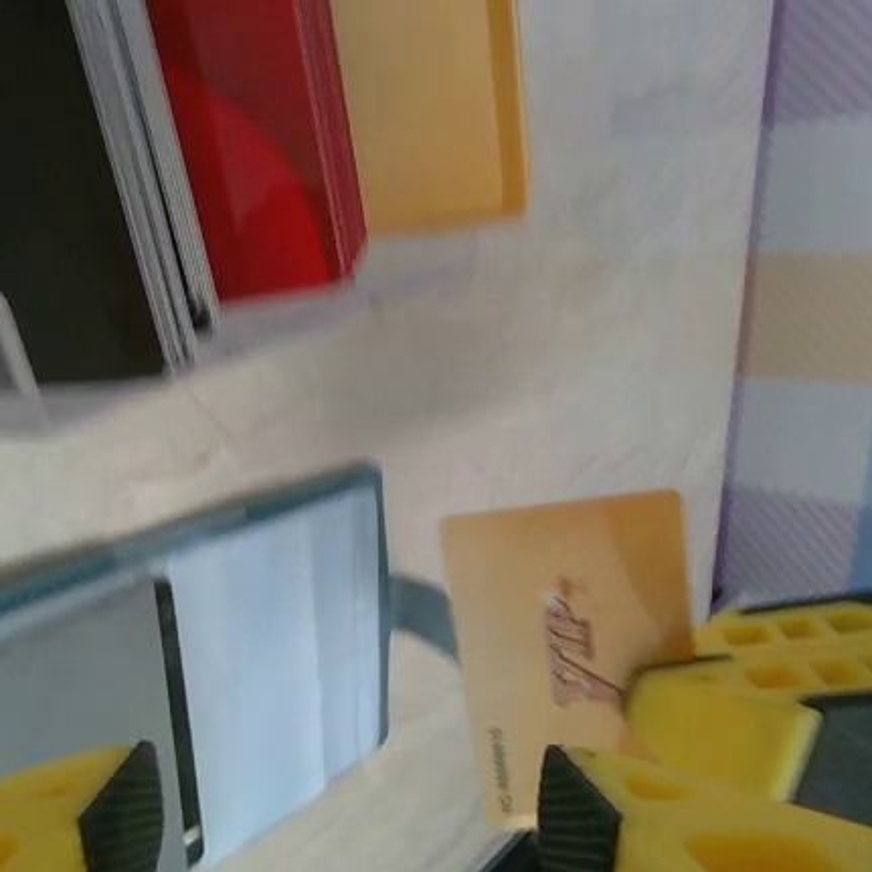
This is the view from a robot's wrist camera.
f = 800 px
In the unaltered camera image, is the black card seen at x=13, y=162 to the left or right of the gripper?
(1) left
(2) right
(1) left
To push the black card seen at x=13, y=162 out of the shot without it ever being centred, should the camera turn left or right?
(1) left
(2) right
(2) right
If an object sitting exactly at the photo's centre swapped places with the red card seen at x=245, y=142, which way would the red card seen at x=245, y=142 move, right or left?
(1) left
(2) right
(2) right
